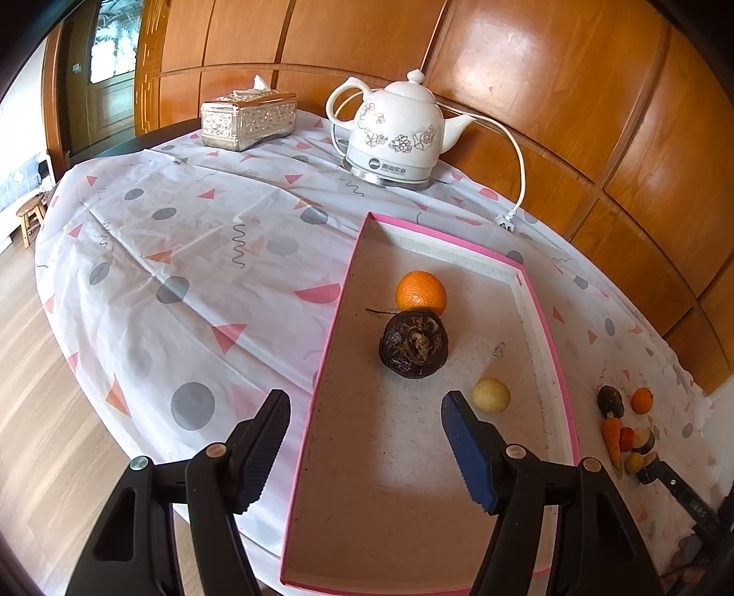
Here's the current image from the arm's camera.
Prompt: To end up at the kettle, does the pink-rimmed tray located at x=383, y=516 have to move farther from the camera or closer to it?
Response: Farther.

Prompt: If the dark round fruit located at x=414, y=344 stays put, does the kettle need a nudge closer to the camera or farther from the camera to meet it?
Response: Closer.

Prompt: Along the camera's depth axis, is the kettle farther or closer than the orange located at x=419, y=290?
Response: Farther.

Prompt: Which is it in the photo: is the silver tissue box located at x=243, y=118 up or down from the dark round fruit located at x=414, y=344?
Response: Up.

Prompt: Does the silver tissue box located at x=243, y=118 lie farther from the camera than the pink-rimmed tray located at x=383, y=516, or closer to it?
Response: Farther.

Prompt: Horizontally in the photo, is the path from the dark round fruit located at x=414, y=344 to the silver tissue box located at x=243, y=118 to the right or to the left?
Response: Left.

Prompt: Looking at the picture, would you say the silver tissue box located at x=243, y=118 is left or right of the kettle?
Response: Left.

